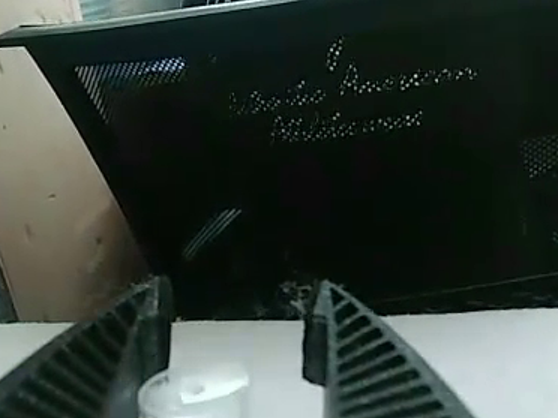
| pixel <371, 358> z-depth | 106 mm |
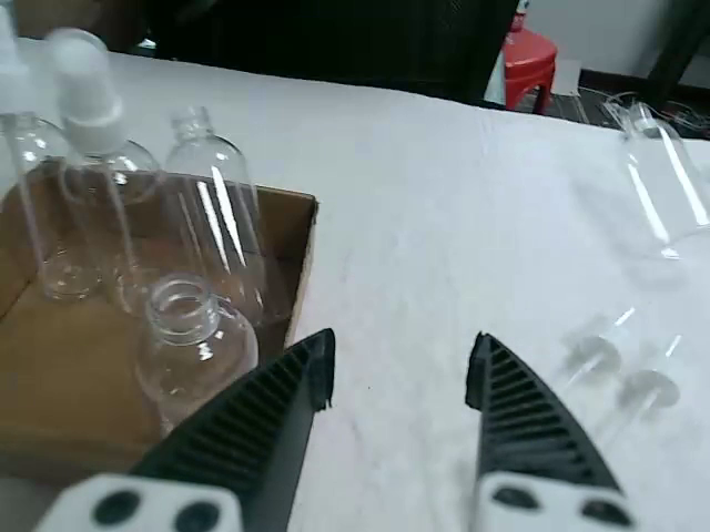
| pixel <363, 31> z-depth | 608 mm |
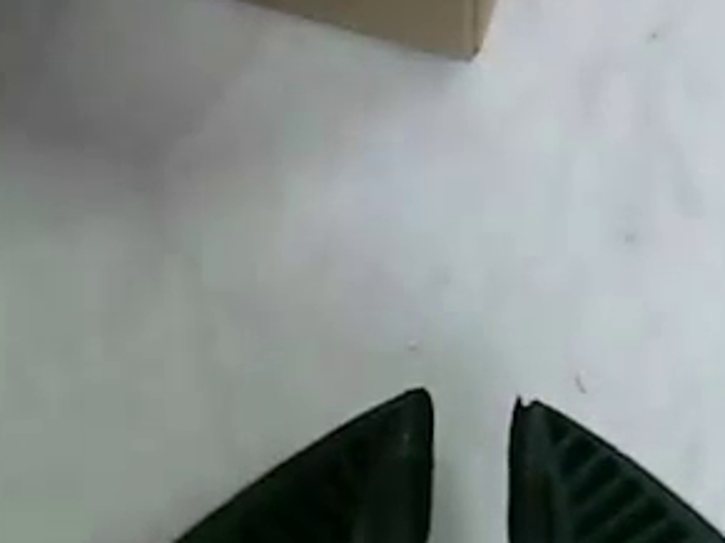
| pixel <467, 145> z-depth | 168 mm |
